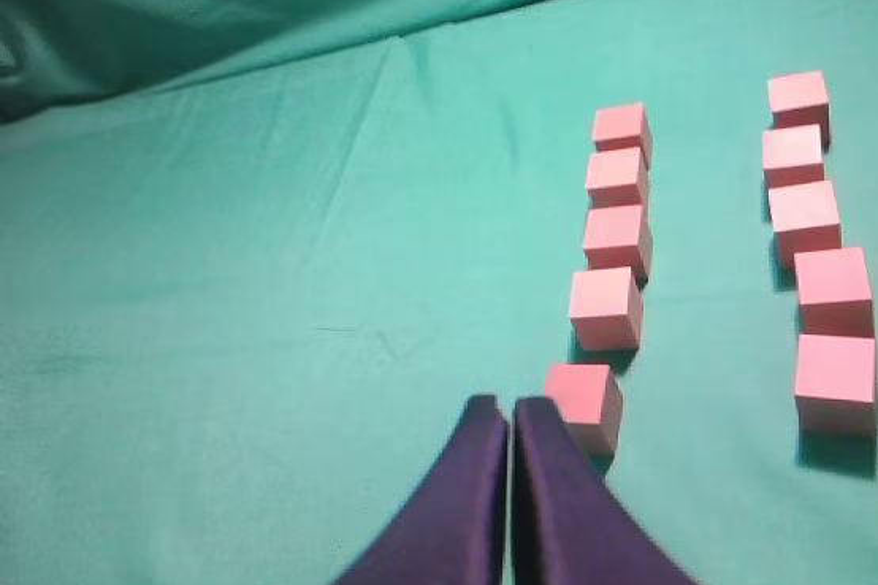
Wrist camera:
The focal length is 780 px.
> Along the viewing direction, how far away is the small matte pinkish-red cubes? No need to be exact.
38cm
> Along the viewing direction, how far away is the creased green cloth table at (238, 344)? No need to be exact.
50cm
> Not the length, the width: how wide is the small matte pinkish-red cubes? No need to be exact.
4cm
